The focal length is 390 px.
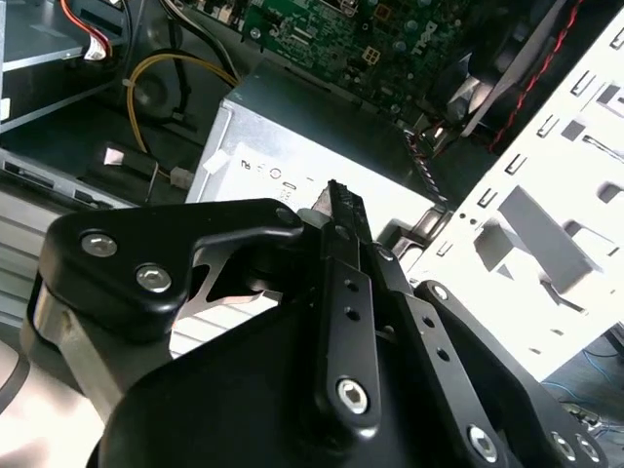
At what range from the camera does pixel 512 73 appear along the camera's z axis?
18.3 cm

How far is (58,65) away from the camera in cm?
24.5

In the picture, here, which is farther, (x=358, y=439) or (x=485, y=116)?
(x=485, y=116)

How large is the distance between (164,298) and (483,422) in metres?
0.06

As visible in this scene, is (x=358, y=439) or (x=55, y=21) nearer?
(x=358, y=439)

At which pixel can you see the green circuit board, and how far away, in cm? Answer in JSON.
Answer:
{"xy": [360, 39], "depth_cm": 30.5}

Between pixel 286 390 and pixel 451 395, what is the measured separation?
32 millimetres

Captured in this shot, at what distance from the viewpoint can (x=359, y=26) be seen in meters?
0.30

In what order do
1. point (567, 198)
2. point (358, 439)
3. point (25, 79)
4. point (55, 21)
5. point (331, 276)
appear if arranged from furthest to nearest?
point (567, 198) → point (55, 21) → point (25, 79) → point (331, 276) → point (358, 439)

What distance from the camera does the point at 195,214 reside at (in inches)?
3.90

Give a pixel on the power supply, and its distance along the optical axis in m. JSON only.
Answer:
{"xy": [293, 146], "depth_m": 0.209}

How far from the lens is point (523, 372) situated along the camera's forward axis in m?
0.09

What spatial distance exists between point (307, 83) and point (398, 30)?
3.24 inches

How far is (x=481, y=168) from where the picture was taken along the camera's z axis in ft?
0.69

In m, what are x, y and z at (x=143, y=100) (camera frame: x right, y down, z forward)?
(-0.150, -0.117, 0.345)

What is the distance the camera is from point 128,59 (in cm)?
32.3

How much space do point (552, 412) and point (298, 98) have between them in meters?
0.24

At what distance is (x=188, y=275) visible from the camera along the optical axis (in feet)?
0.27

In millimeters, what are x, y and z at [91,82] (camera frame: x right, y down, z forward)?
(-167, -113, 291)
